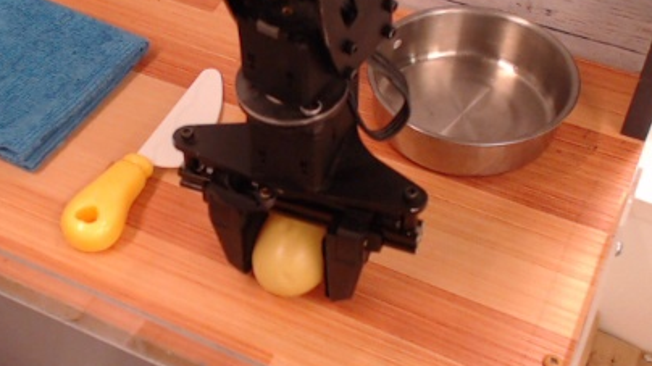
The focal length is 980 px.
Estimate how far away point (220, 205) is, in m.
0.39
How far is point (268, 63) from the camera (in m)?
0.33
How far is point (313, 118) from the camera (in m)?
0.33
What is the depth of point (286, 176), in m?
0.37
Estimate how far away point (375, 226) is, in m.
0.38
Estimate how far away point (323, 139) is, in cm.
35.4
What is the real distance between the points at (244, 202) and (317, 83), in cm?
8.5
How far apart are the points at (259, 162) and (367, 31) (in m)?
0.07
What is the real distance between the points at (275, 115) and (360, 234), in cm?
6.7
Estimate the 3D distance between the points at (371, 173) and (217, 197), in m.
0.06
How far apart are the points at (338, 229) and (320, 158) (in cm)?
3.7
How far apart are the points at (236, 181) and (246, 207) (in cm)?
1.1
